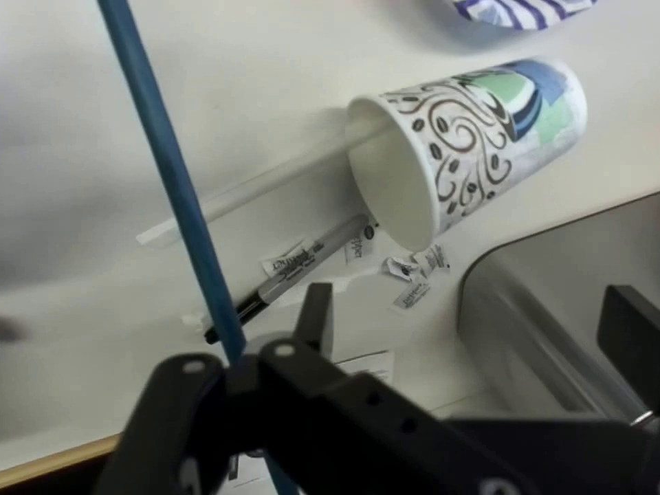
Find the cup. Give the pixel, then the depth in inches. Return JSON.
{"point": [477, 145], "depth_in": 9}

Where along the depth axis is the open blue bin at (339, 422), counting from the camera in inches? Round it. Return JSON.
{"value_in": null}

